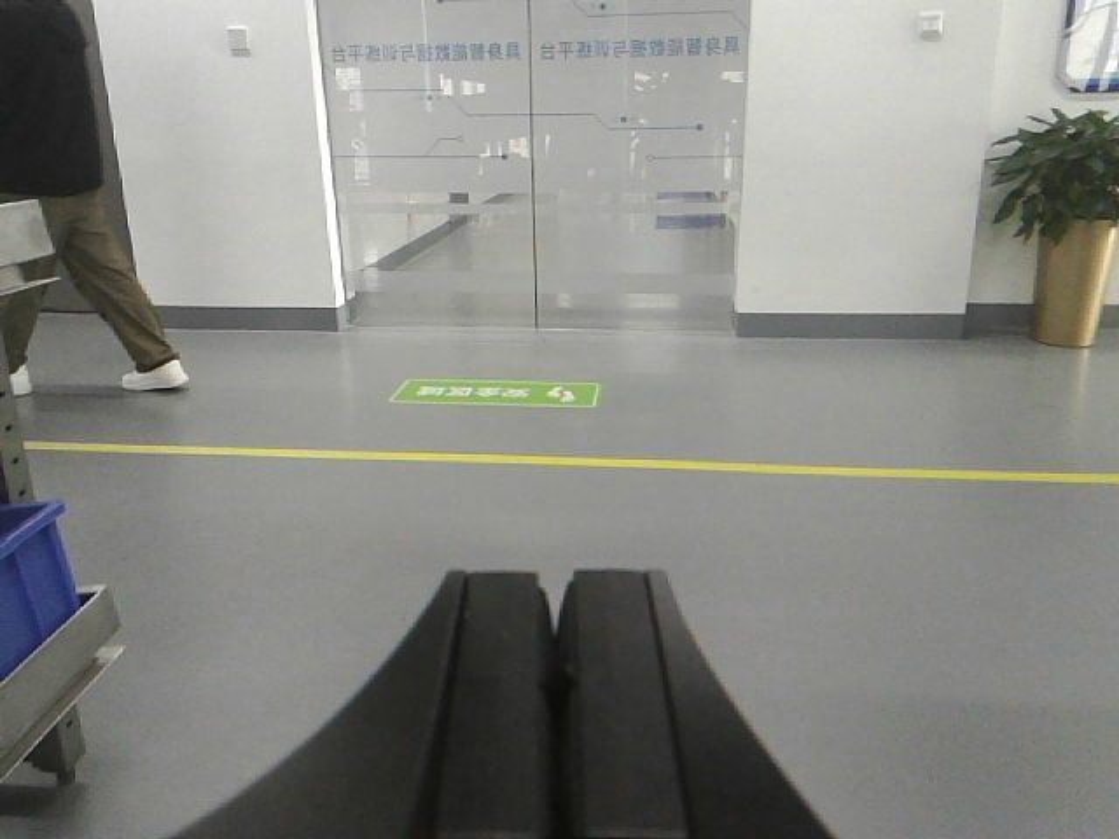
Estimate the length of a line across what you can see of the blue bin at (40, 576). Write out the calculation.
Physical span ~ 18.6 cm
Endpoints: (40, 502), (40, 644)
Apparent span = 644 - 502 = 142 px
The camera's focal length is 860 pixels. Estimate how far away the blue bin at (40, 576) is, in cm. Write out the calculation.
Depth = focal length * physical span / apparent span = 860 * 18.6 / 142 = 112.6 cm
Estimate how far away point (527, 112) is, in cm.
375.8
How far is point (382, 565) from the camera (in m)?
1.99
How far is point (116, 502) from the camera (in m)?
2.35
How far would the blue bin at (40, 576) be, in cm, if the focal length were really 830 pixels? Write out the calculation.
Depth = focal length * physical span / apparent span = 830 * 18.6 / 142 = 108.7 cm
